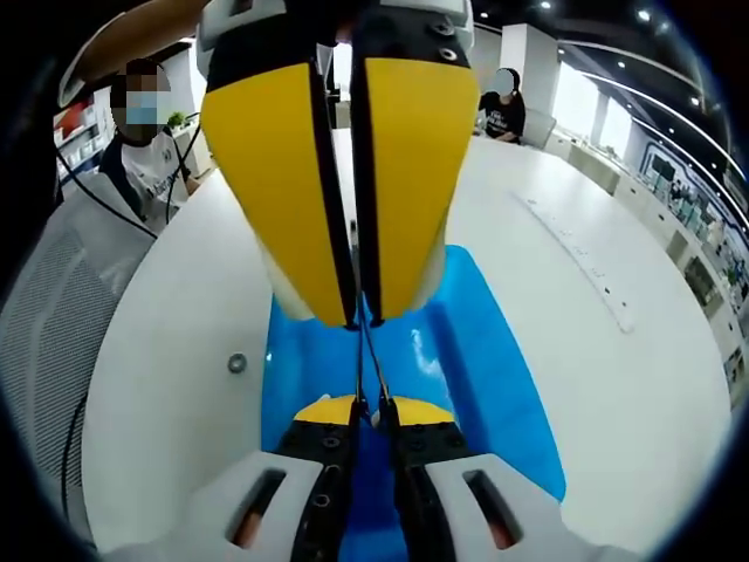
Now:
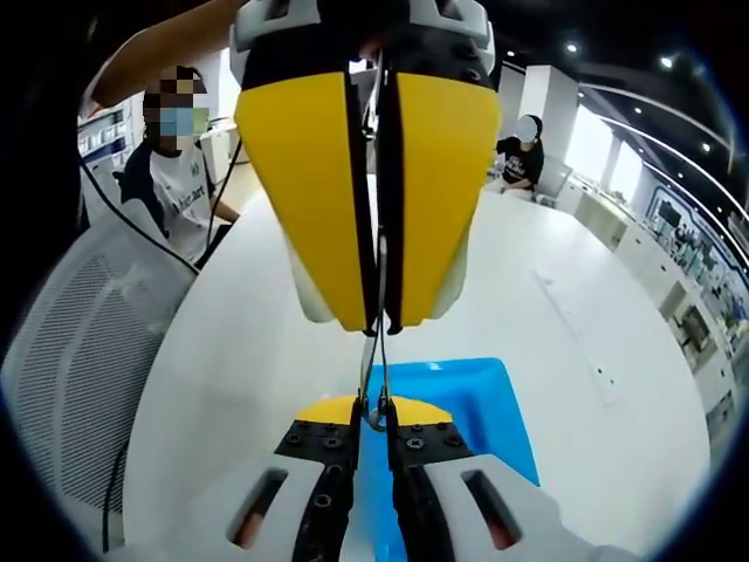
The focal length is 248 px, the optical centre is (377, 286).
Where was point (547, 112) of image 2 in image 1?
[527, 70]
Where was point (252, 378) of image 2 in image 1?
[190, 312]
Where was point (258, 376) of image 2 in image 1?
[195, 309]
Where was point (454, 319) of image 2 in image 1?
hidden
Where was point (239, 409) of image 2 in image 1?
[174, 344]
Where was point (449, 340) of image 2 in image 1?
hidden
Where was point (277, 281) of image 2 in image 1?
[229, 223]
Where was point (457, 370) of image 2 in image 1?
hidden
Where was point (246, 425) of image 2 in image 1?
[178, 360]
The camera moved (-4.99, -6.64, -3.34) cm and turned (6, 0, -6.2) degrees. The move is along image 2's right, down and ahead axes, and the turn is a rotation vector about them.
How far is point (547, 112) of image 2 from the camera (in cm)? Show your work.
Match in image 1: (527, 70)
Lens distortion: too large to triangulate
Depth by eye: about 241.7 cm
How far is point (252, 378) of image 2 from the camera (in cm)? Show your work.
Match in image 1: (190, 312)
Lens distortion: too large to triangulate
Depth by eye: about 20.8 cm
